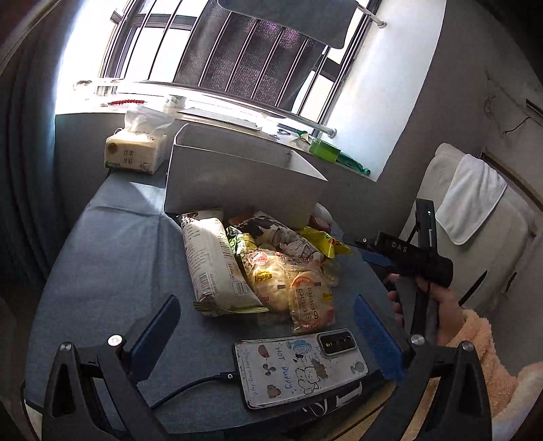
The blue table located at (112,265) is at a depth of 20 cm.
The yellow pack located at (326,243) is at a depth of 35 cm.
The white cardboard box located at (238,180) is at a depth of 33 cm.
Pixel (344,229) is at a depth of 87 cm.
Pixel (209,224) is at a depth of 27 cm.
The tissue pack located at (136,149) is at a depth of 35 cm.
